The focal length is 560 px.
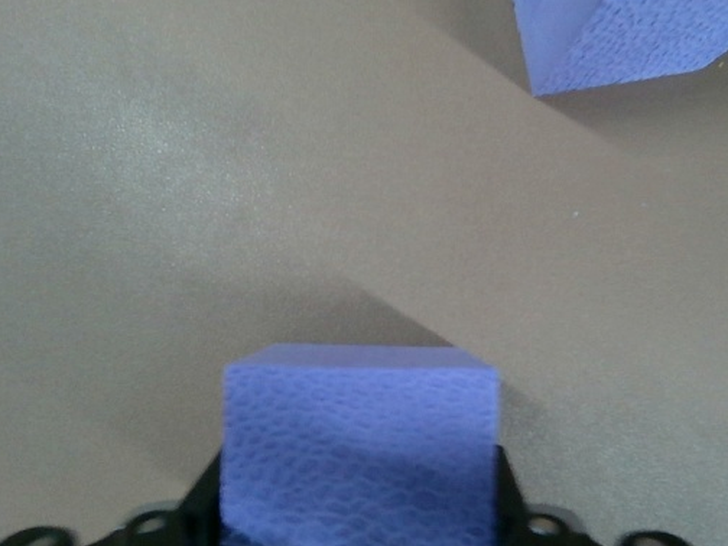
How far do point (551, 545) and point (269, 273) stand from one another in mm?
116

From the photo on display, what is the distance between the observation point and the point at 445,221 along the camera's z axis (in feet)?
0.600

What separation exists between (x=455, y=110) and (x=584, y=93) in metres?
0.044

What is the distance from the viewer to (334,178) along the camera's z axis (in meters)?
0.185

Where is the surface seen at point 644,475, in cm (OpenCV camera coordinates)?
(9.2, 6.7, 17.7)

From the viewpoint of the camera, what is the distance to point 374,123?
185 mm

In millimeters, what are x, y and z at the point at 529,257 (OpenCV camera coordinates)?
(55, -5, 182)

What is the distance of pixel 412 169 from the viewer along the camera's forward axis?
0.184 metres

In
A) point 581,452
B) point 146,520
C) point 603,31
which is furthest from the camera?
point 581,452

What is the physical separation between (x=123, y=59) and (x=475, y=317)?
14.3 cm

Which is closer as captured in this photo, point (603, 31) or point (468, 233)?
point (603, 31)

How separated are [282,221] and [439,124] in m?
0.061

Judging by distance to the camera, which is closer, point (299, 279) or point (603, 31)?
point (603, 31)

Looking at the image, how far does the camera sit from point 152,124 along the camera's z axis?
0.187m

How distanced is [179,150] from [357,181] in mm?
59

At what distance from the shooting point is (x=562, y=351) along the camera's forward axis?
0.590 ft

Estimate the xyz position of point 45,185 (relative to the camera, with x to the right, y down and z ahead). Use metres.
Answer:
(-0.103, -0.028, 0.186)

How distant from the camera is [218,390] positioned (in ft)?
0.596

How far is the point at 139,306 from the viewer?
0.603 feet

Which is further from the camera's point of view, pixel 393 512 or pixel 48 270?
pixel 48 270

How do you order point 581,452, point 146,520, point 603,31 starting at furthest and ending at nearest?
point 581,452
point 603,31
point 146,520

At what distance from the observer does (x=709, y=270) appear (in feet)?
0.592

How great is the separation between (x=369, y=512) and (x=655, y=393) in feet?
0.373
